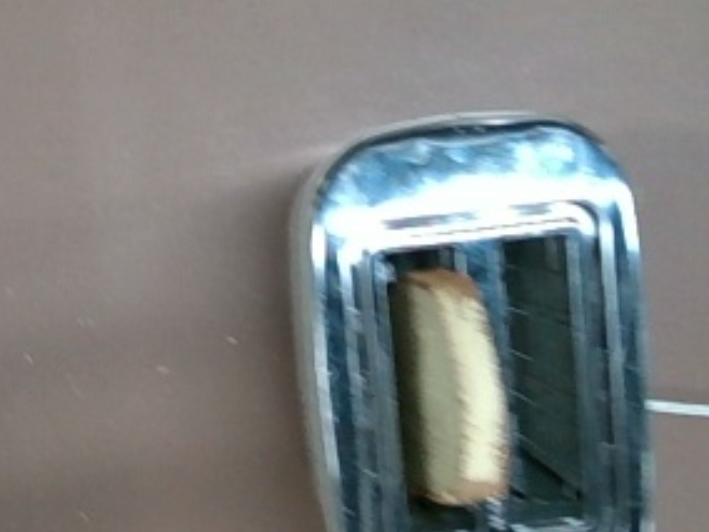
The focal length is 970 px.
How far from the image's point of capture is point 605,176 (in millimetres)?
454

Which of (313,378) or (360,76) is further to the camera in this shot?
(360,76)

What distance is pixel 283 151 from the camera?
2.022 feet

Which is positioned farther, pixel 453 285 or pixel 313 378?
pixel 313 378

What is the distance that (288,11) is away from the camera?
61.3 cm

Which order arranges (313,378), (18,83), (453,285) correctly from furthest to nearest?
(18,83) → (313,378) → (453,285)

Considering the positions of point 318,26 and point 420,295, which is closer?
point 420,295

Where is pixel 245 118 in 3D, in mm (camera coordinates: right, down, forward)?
(-69, -92, 613)

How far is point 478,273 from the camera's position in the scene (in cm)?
45.1

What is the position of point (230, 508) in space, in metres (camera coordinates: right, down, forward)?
(-0.081, 0.159, 0.621)

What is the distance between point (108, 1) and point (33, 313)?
201 millimetres

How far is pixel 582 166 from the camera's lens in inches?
17.80

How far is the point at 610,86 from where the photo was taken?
2.096ft

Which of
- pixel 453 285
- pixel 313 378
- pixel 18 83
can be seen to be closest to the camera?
pixel 453 285

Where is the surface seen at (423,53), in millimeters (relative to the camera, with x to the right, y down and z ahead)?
(42, -133, 624)

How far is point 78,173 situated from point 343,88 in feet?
0.575

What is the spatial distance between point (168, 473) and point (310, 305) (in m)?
0.229

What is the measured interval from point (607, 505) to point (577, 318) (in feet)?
0.301

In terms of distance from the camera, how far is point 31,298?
60.1 cm

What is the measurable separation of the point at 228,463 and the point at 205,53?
0.859 ft

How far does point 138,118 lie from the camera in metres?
0.605

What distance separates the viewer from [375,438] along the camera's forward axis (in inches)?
17.71

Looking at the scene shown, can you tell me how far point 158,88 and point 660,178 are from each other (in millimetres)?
325
